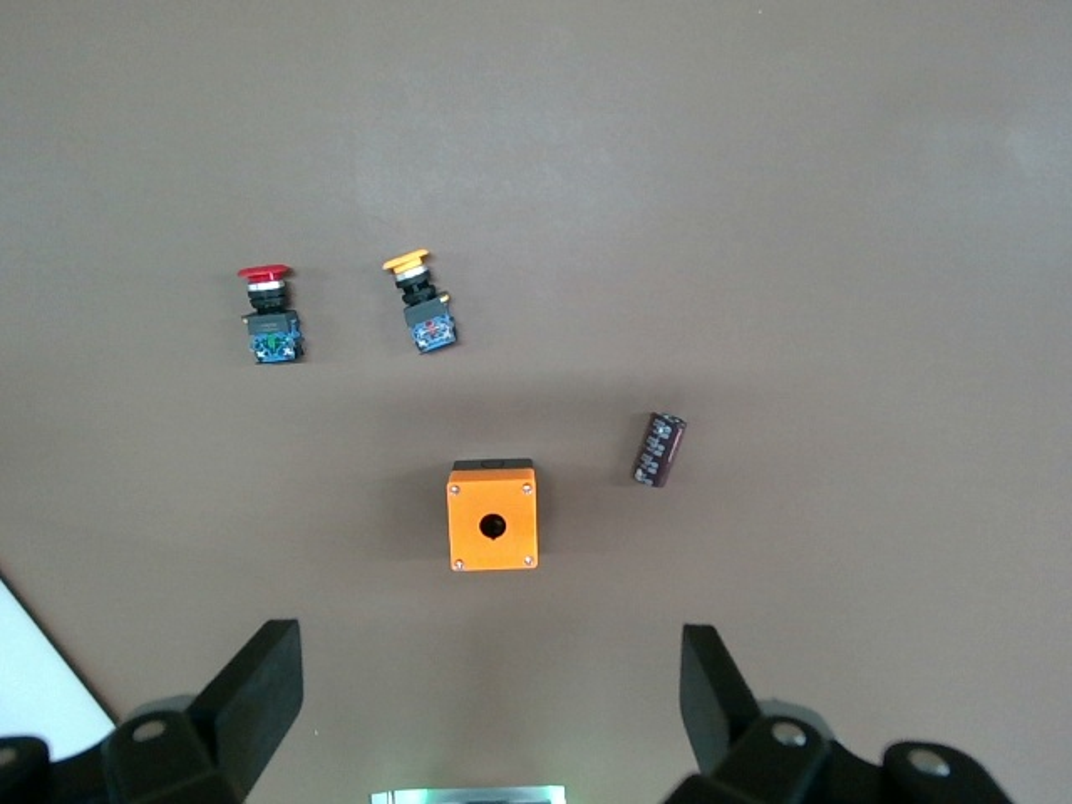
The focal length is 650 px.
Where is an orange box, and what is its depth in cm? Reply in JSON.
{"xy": [489, 493], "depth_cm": 52.8}
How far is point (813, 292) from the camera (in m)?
0.564
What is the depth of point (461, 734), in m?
0.639
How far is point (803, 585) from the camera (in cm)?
62.2
